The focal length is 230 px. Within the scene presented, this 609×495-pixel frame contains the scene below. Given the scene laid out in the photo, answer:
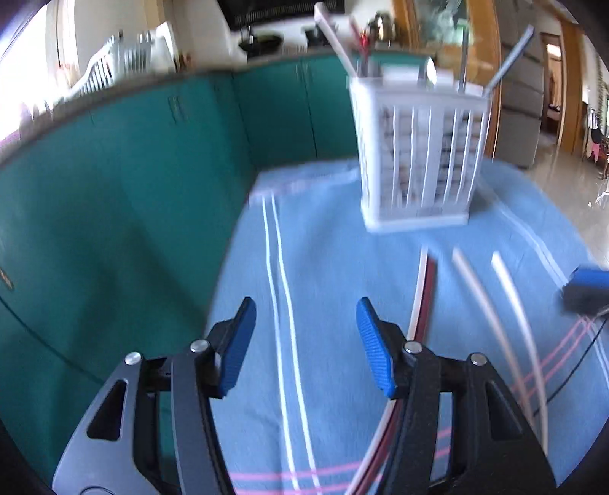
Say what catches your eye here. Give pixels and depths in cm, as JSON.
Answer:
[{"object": "table", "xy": [335, 267], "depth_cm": 23.8}]

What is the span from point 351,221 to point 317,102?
4.234ft

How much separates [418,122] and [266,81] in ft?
4.446

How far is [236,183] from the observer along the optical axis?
45.06 inches

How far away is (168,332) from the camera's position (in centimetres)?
50.5

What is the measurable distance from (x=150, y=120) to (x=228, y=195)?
57.3 cm

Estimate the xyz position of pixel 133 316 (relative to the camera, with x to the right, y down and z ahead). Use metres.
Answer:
(-0.380, 0.166, 0.394)

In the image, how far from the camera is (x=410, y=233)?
256 mm

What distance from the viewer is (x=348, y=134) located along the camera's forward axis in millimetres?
1418

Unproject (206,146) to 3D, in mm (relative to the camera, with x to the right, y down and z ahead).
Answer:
(-402, -386, 832)

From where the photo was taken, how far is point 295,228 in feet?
0.951

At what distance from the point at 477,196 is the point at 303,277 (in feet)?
0.942

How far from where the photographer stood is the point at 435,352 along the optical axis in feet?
0.503

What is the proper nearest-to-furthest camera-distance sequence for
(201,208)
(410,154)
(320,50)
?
(410,154) < (201,208) < (320,50)

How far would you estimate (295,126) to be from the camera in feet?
4.504

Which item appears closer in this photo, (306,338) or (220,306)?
(306,338)

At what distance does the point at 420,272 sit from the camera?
0.701 ft

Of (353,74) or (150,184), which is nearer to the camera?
(353,74)
